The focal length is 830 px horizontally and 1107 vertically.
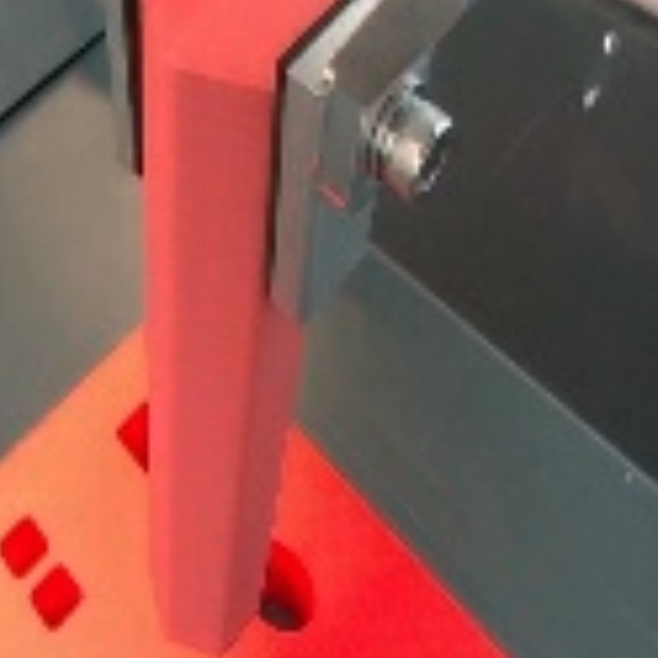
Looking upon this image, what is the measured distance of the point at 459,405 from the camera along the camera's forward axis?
0.452 metres

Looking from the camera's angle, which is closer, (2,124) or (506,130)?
(506,130)

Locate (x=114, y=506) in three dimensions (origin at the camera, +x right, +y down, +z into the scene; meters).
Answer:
(-0.095, 0.059, 0.357)

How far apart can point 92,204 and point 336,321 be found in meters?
0.163

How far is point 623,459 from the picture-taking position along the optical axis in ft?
1.458

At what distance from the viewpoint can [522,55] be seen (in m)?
0.391

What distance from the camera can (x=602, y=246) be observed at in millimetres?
404

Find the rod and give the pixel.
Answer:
[230, 331]

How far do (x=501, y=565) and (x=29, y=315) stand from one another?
0.902 feet

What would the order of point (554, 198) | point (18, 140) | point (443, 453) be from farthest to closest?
point (18, 140), point (443, 453), point (554, 198)

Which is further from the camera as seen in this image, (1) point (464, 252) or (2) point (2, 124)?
(2) point (2, 124)

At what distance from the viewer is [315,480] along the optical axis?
14.60 inches

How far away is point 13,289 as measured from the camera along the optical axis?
1.541 feet

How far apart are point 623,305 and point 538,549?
9.5 cm

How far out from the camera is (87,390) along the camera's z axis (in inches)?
15.10

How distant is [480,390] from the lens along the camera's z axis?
0.458 m

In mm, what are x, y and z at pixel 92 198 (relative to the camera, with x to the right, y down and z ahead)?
(-148, -62, 506)

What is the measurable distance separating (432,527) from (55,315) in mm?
226
